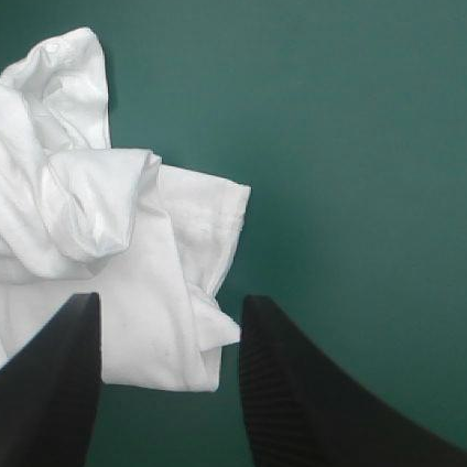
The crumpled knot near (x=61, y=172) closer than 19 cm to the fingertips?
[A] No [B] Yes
B
